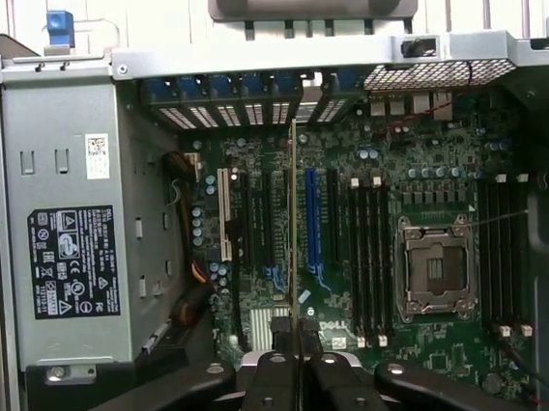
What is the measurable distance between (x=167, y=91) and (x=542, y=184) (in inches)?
13.08

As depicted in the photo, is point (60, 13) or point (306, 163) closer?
point (60, 13)

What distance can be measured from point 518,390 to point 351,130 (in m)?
0.301

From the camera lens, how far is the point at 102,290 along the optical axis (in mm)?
218

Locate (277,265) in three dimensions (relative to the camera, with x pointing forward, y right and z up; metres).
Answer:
(0.364, 0.003, -0.057)

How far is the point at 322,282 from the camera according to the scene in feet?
1.197

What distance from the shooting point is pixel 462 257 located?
36.2 cm

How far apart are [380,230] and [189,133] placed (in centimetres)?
20.3

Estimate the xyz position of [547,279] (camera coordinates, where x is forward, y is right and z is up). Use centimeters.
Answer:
(34.5, 24.8, -6.7)

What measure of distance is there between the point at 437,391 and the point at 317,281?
10.97 inches

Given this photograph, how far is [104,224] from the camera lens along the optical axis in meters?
0.217

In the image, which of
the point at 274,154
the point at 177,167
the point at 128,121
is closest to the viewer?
the point at 128,121

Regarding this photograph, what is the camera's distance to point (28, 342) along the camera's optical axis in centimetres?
21.9

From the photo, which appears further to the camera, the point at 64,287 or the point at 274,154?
the point at 274,154

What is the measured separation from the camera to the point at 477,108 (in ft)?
1.187

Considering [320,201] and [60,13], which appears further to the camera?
[320,201]

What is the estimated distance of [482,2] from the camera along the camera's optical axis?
1.245ft

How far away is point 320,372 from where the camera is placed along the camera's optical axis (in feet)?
0.318

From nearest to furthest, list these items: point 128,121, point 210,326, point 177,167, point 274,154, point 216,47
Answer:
point 216,47
point 128,121
point 177,167
point 210,326
point 274,154

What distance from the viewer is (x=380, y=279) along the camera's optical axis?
36.3cm

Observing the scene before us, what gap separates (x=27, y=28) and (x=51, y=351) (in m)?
0.327

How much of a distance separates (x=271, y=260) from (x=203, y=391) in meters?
0.269

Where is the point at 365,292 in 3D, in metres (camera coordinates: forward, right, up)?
(0.363, 0.087, -0.083)
